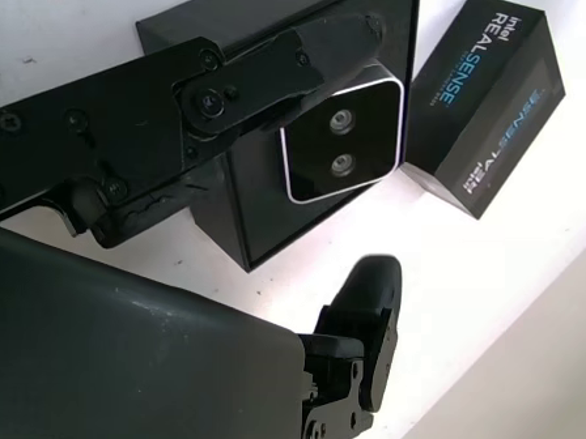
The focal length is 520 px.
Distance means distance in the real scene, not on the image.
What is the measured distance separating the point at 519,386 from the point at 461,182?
92.1 centimetres

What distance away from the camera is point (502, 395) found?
1.039 meters

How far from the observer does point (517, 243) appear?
1.843ft

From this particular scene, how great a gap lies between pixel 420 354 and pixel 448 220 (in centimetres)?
19.7

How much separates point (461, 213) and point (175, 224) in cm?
27.1

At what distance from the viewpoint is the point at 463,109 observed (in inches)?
9.87

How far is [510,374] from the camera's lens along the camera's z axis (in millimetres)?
1064

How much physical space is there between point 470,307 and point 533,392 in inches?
23.46

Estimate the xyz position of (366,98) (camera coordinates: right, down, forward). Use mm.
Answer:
(23, -38, 160)

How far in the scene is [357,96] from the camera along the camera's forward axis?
0.520 ft

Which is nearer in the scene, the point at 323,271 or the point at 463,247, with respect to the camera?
the point at 323,271

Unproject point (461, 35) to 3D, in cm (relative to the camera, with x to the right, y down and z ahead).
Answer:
(8.4, -9.2, 25.9)

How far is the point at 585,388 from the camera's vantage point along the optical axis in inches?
40.49

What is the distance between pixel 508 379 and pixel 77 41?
43.39 inches

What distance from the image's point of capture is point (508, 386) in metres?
1.050

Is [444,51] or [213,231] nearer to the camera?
[213,231]

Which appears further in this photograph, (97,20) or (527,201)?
(527,201)

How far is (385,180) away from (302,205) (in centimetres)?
12.5

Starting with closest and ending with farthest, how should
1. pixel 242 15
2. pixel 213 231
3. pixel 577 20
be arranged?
pixel 242 15 < pixel 213 231 < pixel 577 20

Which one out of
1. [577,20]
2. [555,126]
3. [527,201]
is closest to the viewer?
[577,20]

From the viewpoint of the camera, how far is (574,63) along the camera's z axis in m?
0.405

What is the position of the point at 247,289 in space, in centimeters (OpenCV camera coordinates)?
(-2.3, 3.6, 26.5)

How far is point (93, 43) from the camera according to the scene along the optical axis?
146mm
